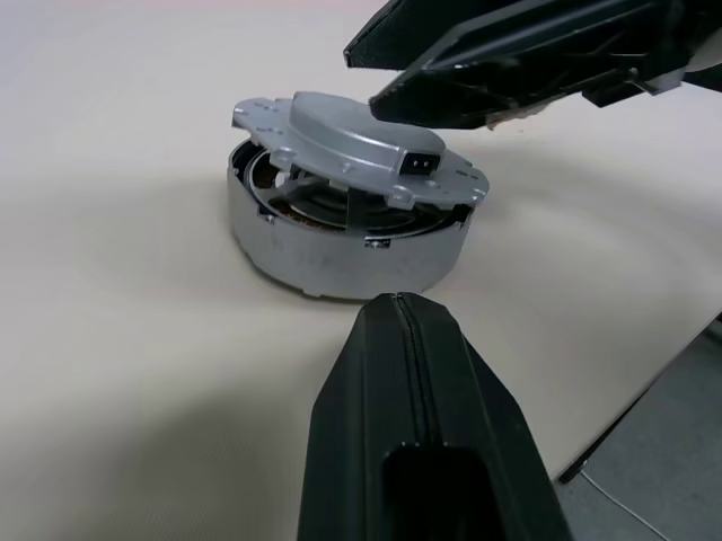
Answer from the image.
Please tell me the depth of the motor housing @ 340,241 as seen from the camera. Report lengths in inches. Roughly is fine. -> Looks like 5 inches.
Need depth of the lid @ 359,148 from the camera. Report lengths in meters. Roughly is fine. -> Depth: 0.13 meters.
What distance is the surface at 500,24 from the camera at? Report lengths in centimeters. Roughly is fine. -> Maybe 9 centimeters.
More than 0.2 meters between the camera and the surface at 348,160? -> No.
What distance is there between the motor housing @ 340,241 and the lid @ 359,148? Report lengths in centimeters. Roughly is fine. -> approx 3 centimeters
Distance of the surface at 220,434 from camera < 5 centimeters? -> No.
